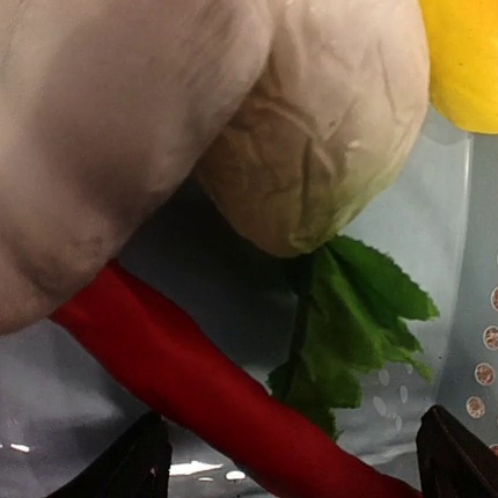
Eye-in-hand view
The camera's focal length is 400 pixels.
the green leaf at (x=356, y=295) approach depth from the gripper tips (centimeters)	0.6
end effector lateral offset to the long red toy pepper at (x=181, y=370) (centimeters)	2.1 left
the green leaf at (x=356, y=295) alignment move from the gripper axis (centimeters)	1.2 right; 4.0 up
